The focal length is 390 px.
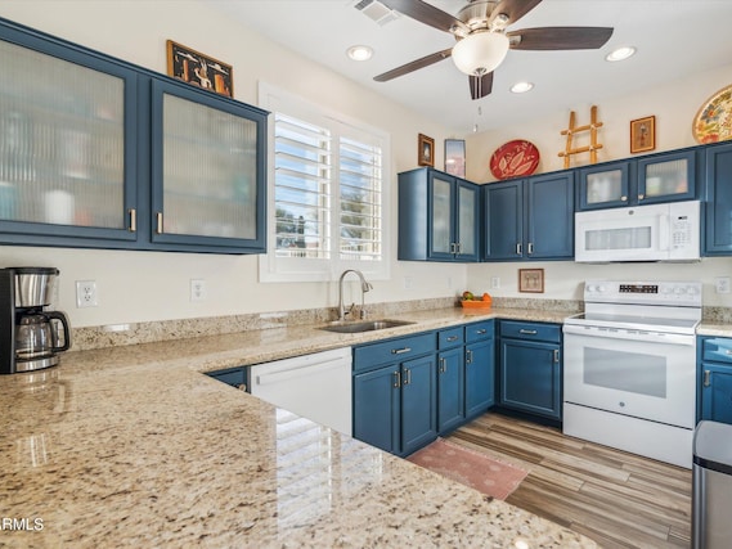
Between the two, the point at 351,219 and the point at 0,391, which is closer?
the point at 0,391

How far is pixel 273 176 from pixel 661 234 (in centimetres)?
280

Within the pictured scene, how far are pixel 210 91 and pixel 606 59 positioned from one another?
2690 mm

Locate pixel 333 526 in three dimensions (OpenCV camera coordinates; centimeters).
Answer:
(-5, 35, 54)

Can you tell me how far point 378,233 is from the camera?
3306 mm

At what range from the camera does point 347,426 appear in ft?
7.10

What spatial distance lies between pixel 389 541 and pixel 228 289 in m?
2.01

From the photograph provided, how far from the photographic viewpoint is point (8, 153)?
4.46ft

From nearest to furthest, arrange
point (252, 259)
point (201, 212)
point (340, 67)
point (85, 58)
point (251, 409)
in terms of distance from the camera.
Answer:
point (251, 409) < point (85, 58) < point (201, 212) < point (252, 259) < point (340, 67)

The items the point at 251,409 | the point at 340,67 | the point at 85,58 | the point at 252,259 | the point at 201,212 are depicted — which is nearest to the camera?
the point at 251,409

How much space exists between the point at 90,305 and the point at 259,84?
5.34 ft

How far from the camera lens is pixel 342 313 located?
9.33 ft

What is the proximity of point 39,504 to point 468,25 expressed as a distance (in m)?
2.27

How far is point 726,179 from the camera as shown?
2.65 m

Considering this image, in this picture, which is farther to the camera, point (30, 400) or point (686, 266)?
point (686, 266)

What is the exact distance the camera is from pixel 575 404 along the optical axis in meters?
2.99

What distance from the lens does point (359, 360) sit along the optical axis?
7.31 ft

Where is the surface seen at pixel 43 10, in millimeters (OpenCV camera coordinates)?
(-1413, -1153, 1683)

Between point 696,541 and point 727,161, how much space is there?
2.43 meters

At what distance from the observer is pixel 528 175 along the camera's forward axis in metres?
3.72

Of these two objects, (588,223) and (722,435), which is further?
(588,223)

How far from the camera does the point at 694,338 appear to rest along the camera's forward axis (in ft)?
8.25

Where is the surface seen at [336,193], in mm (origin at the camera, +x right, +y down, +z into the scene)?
(-224, -609, 2914)
